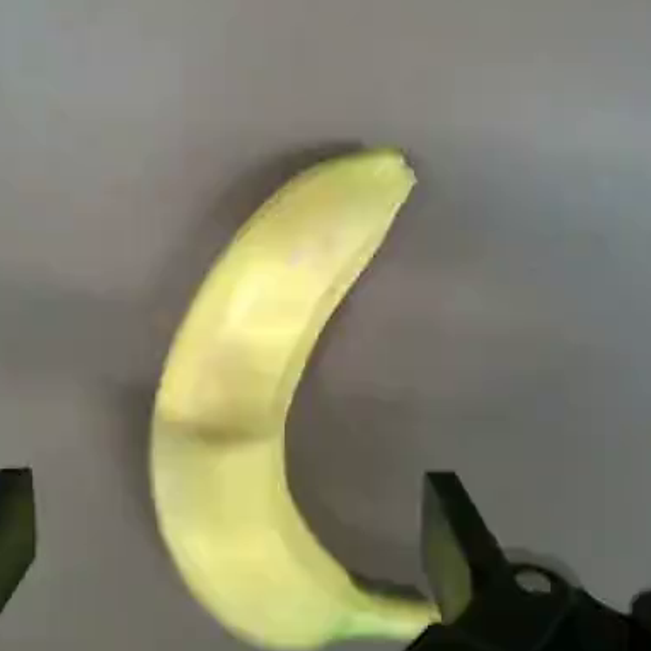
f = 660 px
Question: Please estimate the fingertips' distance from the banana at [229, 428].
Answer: It measures 3.7 centimetres.

